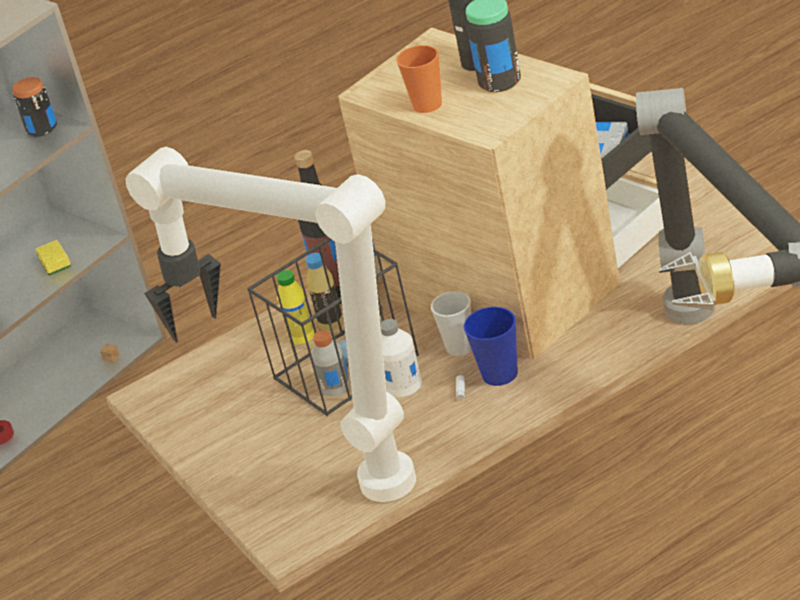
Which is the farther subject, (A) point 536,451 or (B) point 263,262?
(B) point 263,262

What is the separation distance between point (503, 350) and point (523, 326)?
0.240ft

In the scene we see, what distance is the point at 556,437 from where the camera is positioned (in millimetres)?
4555

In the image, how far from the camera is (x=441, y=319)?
347.2 cm

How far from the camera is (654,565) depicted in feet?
13.757

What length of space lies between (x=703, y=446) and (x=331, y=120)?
1778 millimetres

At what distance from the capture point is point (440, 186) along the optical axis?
132.83 inches

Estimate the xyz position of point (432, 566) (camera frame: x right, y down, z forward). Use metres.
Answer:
(0.068, 0.557, 4.311)

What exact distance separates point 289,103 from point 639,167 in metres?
2.186

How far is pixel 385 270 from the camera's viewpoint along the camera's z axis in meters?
3.417

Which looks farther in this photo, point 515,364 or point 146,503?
point 146,503

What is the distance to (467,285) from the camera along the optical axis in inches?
137.21

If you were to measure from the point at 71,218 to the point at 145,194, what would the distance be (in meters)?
1.912

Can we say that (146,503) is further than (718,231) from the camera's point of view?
Yes

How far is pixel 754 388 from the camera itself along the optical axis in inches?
179.52

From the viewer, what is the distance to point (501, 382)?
3437 mm

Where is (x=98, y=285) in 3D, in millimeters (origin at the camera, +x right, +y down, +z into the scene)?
(-756, -36, 5166)
